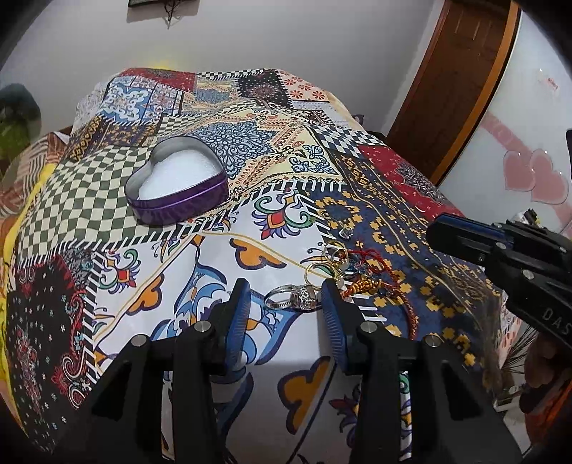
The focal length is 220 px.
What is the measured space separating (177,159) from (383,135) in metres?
2.327

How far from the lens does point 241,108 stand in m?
0.346

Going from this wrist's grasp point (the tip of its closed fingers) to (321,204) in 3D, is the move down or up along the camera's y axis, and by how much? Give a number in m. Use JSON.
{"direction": "up", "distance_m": 0.057}

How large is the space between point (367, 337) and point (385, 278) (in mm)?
84

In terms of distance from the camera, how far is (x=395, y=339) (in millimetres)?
70

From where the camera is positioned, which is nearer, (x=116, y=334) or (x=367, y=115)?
(x=116, y=334)

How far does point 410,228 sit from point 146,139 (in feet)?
1.327

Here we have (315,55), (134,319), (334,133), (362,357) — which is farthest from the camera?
(315,55)

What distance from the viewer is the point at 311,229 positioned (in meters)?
0.163

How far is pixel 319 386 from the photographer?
8.5 centimetres

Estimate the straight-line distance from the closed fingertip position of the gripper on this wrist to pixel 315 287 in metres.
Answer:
0.018

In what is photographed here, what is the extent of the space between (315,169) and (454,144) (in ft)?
3.851

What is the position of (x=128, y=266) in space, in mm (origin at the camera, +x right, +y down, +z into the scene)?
(-134, 31, 149)

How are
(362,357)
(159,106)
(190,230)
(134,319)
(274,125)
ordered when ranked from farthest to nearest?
(159,106)
(274,125)
(190,230)
(134,319)
(362,357)

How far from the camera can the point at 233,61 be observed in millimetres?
1031

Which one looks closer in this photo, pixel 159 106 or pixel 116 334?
pixel 116 334

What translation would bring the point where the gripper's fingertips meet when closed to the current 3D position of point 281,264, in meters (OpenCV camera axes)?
(-0.003, -0.012, 0.010)

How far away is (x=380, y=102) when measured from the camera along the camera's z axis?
1685 mm

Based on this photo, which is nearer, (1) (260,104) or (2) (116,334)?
(2) (116,334)

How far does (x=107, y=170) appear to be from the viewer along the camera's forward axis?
197mm

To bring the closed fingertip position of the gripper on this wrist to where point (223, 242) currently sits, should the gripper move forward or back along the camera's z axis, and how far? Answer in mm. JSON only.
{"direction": "forward", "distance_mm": 22}

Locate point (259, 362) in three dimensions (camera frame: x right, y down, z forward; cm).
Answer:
(-1.4, 6.5, 9.4)

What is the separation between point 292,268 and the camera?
0.140m

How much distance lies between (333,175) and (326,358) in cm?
17.7

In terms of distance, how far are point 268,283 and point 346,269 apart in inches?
2.14

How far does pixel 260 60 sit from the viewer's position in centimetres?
108.8

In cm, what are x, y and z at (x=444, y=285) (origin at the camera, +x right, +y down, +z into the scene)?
(11.6, 4.1, 12.8)
